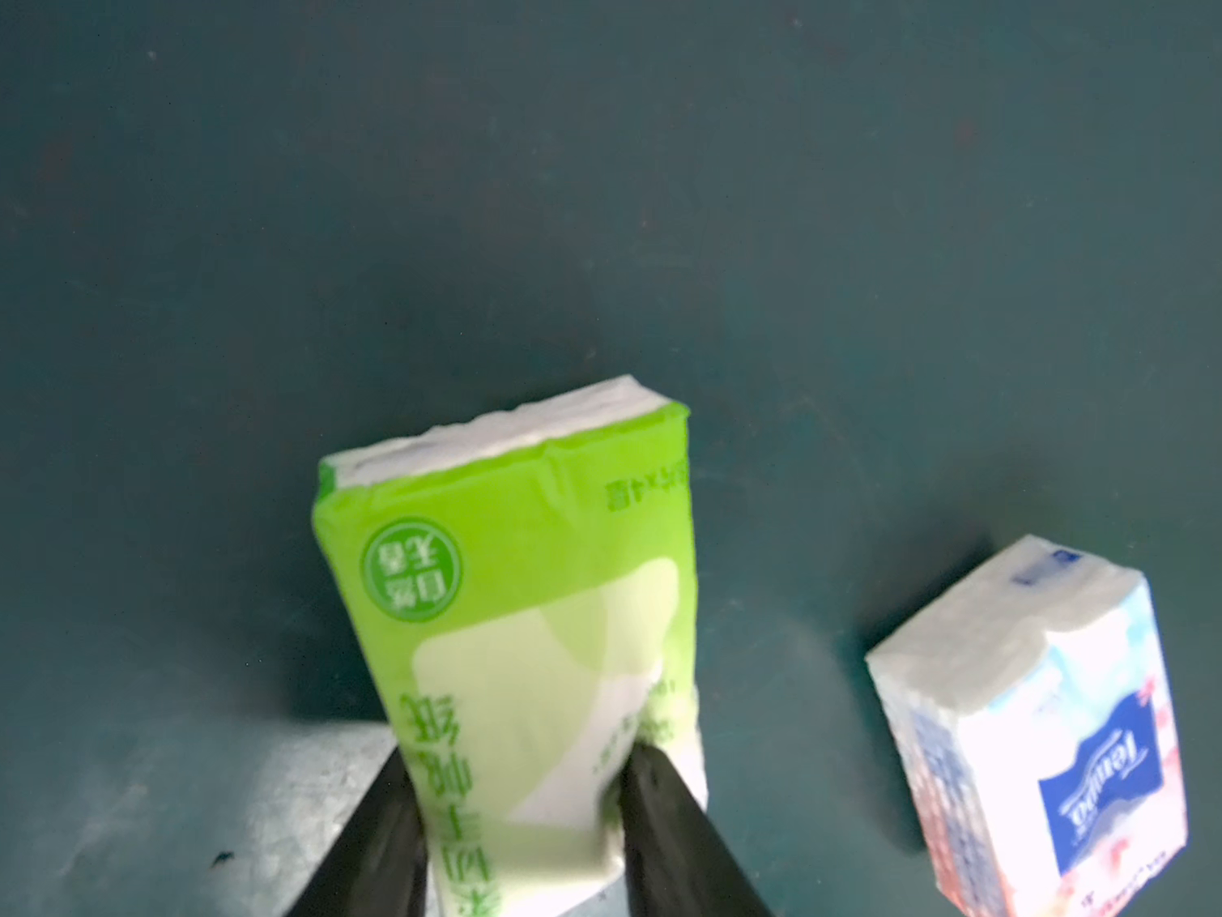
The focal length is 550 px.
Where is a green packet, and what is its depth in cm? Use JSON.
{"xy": [508, 535], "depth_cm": 7.0}
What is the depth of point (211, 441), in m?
0.087
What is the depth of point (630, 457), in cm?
7.3
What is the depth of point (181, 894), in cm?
9.8
